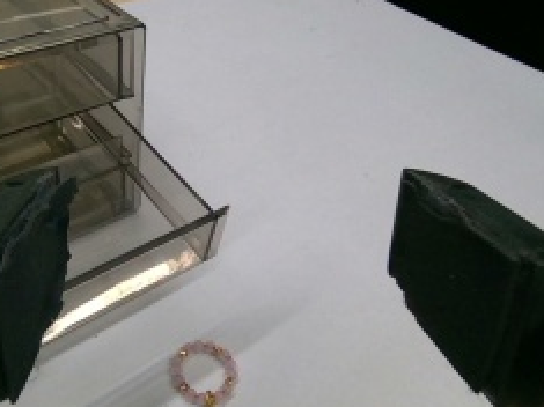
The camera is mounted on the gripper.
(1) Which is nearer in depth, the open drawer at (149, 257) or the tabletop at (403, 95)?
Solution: The open drawer.
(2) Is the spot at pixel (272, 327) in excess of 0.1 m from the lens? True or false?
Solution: True.
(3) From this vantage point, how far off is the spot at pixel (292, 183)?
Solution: 0.296 m.
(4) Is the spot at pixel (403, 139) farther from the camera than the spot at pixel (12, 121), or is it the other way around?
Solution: The spot at pixel (403, 139).
